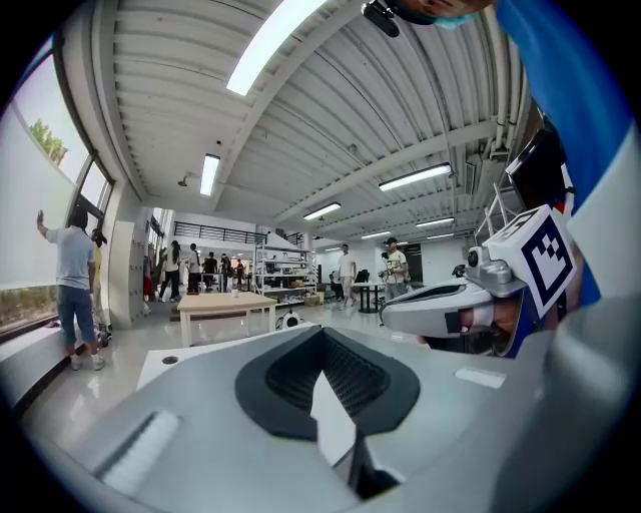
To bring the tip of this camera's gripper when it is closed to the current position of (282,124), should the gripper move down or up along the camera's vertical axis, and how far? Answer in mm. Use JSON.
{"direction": "up", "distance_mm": 1668}

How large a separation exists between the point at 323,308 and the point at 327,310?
0.224m

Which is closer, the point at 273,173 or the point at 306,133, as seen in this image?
the point at 306,133

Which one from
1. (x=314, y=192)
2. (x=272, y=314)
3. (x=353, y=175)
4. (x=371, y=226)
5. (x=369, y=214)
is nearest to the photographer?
(x=272, y=314)

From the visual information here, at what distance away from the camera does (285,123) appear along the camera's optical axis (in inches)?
59.95

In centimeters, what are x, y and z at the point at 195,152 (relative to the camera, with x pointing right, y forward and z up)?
(-189.9, 169.7, 156.1)

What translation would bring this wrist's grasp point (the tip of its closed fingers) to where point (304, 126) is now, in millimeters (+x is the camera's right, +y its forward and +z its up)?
(-173, 1478, 1665)

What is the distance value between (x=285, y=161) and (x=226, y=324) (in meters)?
3.311

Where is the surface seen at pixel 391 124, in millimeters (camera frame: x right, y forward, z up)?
(940, 1476, 1652)

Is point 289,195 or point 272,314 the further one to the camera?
point 289,195

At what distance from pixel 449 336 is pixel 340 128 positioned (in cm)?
228.3

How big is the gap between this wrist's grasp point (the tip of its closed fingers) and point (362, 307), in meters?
4.169

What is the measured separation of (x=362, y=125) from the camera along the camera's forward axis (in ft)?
5.087

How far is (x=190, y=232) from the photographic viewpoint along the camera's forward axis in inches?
175.82

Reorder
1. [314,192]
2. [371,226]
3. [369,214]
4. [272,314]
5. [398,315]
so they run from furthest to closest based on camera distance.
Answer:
[371,226] > [369,214] > [314,192] > [272,314] > [398,315]

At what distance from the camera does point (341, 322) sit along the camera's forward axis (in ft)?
10.111

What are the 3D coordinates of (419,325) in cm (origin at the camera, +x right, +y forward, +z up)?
(8.6, 10.7, -6.2)

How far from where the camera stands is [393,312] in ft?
0.406

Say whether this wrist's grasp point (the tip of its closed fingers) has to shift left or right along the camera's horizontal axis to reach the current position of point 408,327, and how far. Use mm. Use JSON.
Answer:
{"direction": "right", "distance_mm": 71}

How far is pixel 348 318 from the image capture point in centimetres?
334.2

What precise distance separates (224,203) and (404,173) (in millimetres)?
4234

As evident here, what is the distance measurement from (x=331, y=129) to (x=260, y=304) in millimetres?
2312

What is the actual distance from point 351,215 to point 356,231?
95.9 cm

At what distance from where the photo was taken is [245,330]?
2.465 m

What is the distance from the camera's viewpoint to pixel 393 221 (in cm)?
507.3

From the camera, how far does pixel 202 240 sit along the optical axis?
15.211ft

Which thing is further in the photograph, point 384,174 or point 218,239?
point 218,239
